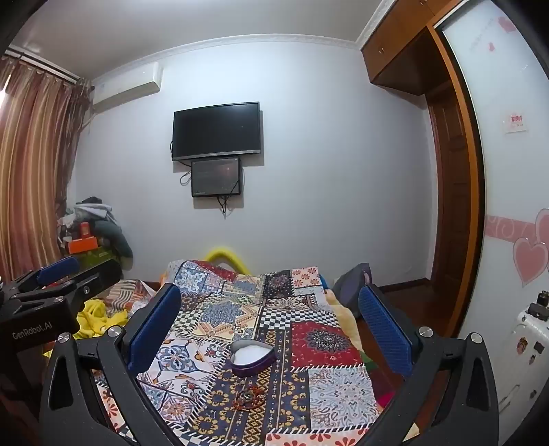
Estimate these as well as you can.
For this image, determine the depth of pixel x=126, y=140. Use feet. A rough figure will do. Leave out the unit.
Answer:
5
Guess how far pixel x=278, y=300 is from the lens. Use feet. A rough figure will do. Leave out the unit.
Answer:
3
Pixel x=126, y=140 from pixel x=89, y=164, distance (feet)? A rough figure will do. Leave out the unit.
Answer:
2
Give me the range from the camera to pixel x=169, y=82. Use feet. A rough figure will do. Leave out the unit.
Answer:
5
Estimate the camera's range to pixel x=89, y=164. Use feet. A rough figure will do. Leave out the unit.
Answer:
5
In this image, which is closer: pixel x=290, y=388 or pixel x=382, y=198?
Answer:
pixel x=290, y=388
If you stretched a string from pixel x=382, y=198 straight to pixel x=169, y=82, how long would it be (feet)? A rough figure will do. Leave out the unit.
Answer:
7
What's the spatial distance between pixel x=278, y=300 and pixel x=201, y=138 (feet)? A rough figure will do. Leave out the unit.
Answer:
4
